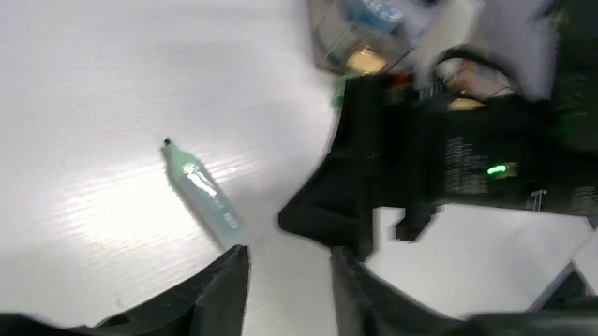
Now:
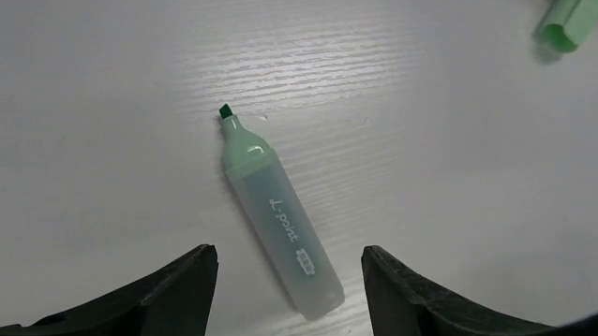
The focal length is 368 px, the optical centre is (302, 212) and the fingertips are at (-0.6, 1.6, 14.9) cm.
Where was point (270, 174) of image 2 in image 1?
[201, 173]
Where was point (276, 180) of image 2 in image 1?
[205, 177]
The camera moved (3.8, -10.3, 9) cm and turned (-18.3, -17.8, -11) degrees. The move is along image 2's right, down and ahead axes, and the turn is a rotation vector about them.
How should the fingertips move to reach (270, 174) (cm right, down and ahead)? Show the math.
Same point in image 1: (201, 173)
Lens distortion: small
Without the rotation = (201, 173) rotated by (18.3, 17.8, 11) degrees = (336, 40)
Shift in y = 40 - 174 = -134 px
Pixels from centre = 40 - 212 = -172 px
Depth = (focal length × move down - pixels from centre × move ahead) / shift = (368 × (-10.3) - (-172) × 9) / (-134) = (-3790.4 - (-1548)) / (-134) = -2242.4 / (-134) = 16.7 cm
Right of the camera = (x - centre x) × depth / focal length = (270 - 302) × 16.7 / 368 = -1.5 cm
Down from the camera = (y - centre y) × depth / focal length = (174 - 212) × 16.7 / 368 = -1.7 cm
Offset = (right, down, depth) - fingertips = (-1.5, -1.7, 16.7) - (-0.6, 1.6, 14.9) = (-0.9, -3.3, 1.8) cm
Between the fingers? no
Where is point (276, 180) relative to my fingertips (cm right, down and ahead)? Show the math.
Same point in image 1: (205, 177)
Lens distortion: small
Without the rotation = (205, 177) rotated by (18.3, 17.8, 11) degrees = (339, 45)
Shift in y = 45 - 180 = -135 px
Pixels from centre = 45 - 212 = -167 px
Depth = (focal length × move down - pixels from centre × move ahead) / shift = (368 × (-10.3) - (-167) × 9) / (-135) = (-3790.4 - (-1503)) / (-135) = -2287.4 / (-135) = 16.9 cm
Right of the camera = (x - centre x) × depth / focal length = (276 - 302) × 16.9 / 368 = -1.2 cm
Down from the camera = (y - centre y) × depth / focal length = (180 - 212) × 16.9 / 368 = -1.5 cm
Offset = (right, down, depth) - fingertips = (-1.2, -1.5, 16.9) - (-0.6, 1.6, 14.9) = (-0.6, -3.1, 2.0) cm
Between the fingers? no
